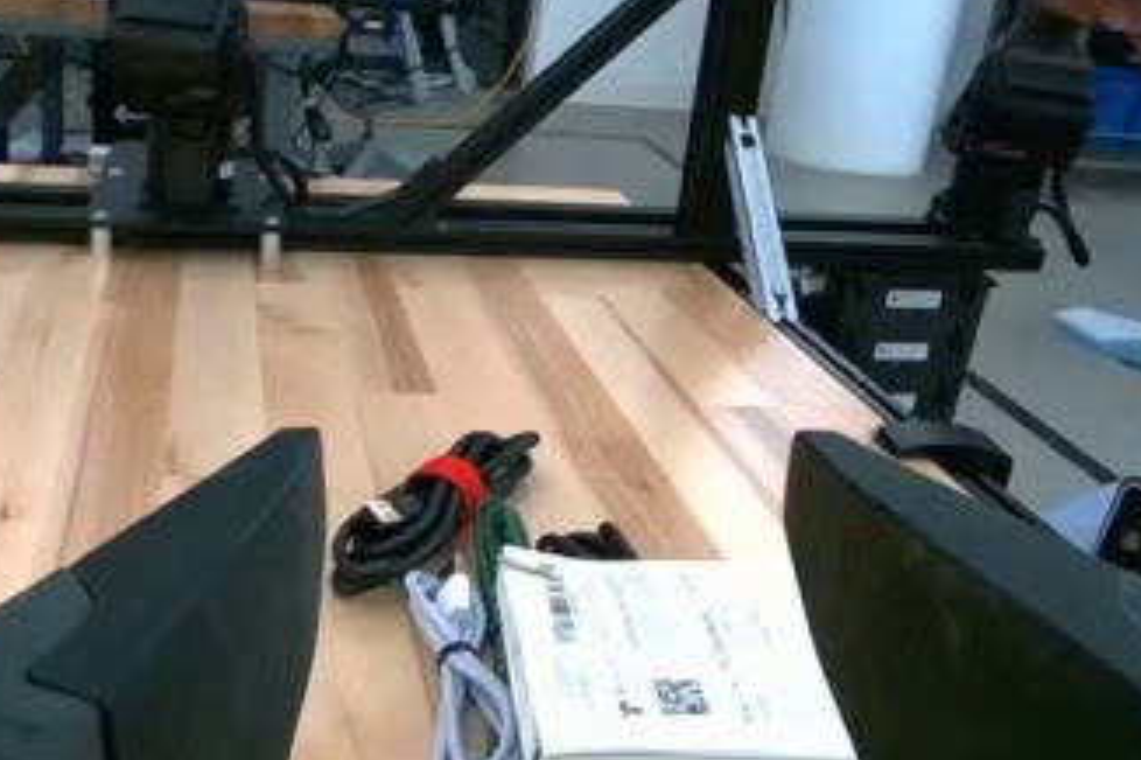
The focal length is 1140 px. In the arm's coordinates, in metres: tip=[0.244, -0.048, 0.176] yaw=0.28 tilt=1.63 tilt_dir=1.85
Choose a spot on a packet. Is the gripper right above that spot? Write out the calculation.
Packet: pixel (680, 684)
Spot straight below the gripper: below the picture
Error right in the picture ≈ 0.063 m
Error up in the picture ≈ 0.163 m
Picture right, in the arm's axes = (cos(yaw), sin(yaw)) = (cos(0.28), sin(0.28)) = (0.961, 0.276)
Picture up, in the arm's axes = (-sin(yaw), cos(yaw)) = (-0.276, 0.961)
Move = error right × picture right + error up × picture up = 0.063 × (0.961, 0.276) + 0.163 × (-0.276, 0.961) = (0.016, 0.174) m
Target = tip + move = (0.244, -0.048) + (0.016, 0.174) = (0.260, 0.126) m
Length of the move = √(0.016² + 0.174²) = 0.175 m
Lined up (within 0.02 m)? 0.175 ≥ 0.02, so no
